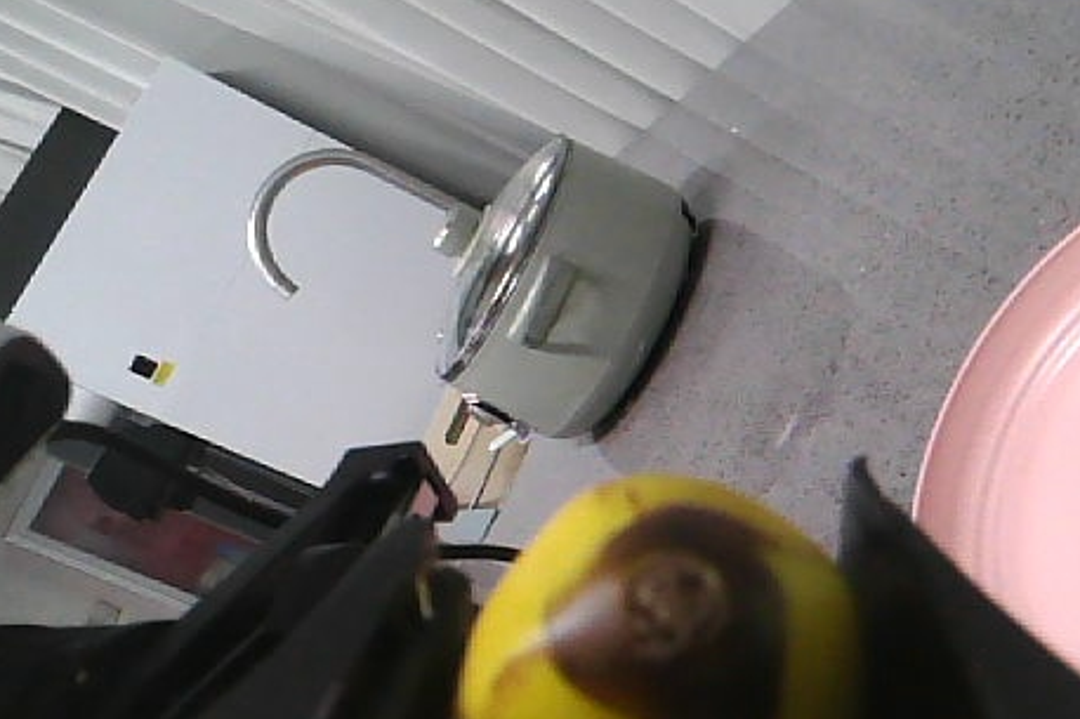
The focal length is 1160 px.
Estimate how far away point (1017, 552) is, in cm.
41.5
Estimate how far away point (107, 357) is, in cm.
185.3
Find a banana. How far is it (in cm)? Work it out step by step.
Position in the image: (656, 710)
Opposite edges: (461, 674), (859, 674)
Apparent size = 859 − 461 = 398 px
True size ≈ 2.9 cm
Distance from the camera = focal length × true size ÷ apparent size = 1160 × 2.9 ÷ 398 = 8.5 cm
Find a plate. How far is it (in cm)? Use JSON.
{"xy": [1069, 491], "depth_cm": 40.9}
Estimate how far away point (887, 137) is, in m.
0.726
